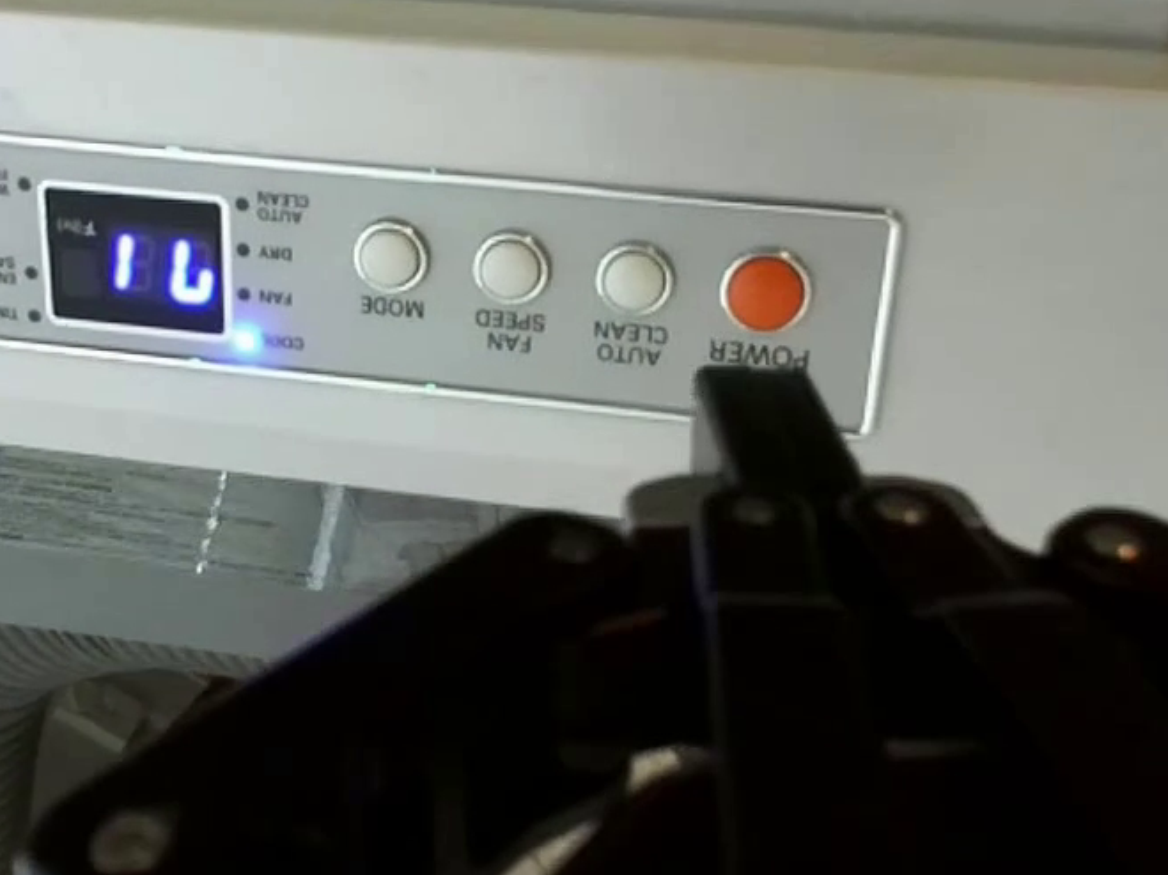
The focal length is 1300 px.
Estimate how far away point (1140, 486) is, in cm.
26.6
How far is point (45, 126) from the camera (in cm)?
27.4
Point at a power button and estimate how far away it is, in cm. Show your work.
Location: (766, 291)
Edges: (722, 293), (809, 293)
Size in the image = 809 - 722 = 87 px
True size ≈ 1.7 cm
Depth = focal length · true size / size in the image = 1300 · 1.7 / 87 = 25.4 cm
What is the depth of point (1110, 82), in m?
0.245
